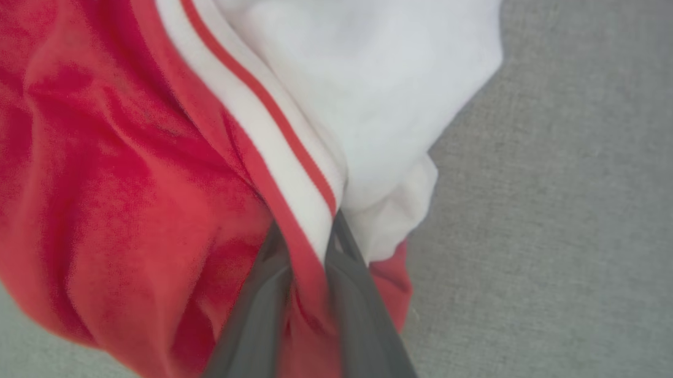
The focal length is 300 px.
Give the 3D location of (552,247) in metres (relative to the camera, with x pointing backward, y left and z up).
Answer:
(-0.121, -0.086, -0.023)

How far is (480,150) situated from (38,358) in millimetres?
228

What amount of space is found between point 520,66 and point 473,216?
6.1 cm

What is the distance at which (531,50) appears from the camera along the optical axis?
0.385 ft

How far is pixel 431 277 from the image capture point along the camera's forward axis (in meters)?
0.122

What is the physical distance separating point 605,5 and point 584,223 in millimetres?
87

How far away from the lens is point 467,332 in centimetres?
12.4

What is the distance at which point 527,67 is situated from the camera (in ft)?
0.385

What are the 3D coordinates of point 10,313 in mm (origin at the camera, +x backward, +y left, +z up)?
(-133, 162, -62)

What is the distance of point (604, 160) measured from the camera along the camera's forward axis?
0.390 feet

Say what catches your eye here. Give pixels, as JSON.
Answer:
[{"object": "shirt", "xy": [115, 164]}]

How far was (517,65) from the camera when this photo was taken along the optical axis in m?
0.117

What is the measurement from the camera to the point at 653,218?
120 millimetres

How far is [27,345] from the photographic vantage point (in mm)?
133

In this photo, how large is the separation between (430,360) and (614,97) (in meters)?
0.129

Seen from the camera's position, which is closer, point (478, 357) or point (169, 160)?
point (169, 160)
